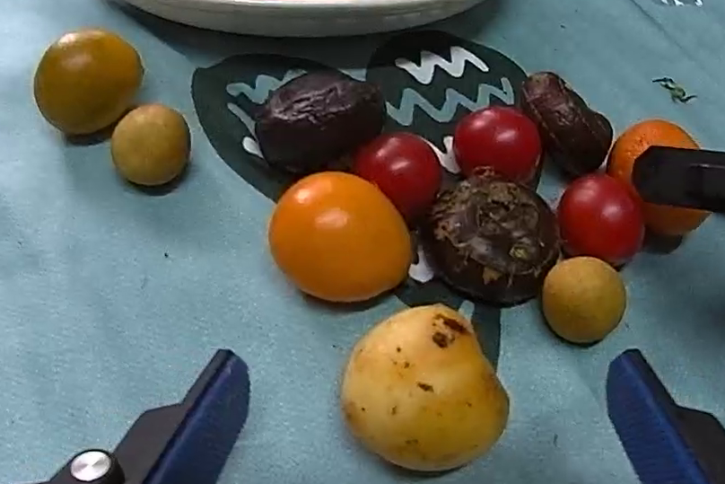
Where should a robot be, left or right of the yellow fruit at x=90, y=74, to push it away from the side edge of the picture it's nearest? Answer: Left
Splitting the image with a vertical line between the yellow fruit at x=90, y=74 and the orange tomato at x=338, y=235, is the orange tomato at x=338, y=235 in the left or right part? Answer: Right
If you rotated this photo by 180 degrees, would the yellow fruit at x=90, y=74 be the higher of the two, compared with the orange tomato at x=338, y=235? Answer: No
